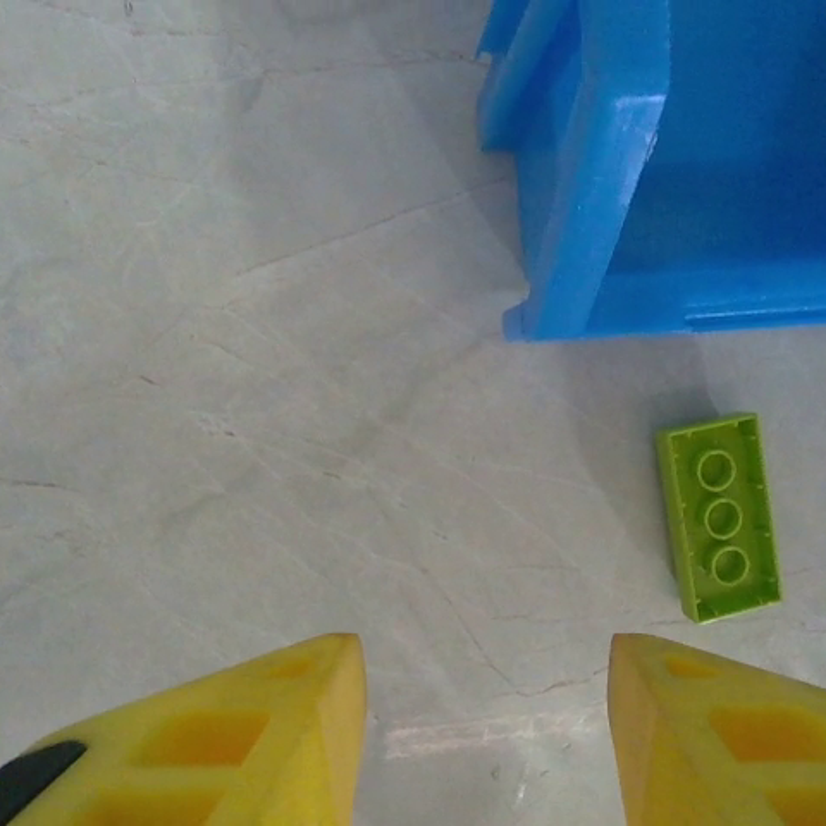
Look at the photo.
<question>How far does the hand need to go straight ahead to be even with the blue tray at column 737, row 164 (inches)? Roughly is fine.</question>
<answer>6 in</answer>
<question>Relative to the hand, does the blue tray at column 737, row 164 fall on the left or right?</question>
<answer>right</answer>
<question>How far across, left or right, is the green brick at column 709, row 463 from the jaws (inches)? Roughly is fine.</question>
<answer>3 in right</answer>
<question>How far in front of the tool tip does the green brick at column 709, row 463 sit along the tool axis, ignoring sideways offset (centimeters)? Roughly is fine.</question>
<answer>12 cm</answer>
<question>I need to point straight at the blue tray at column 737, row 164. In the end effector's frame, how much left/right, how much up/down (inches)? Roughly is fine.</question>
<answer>3 in right and 2 in up</answer>
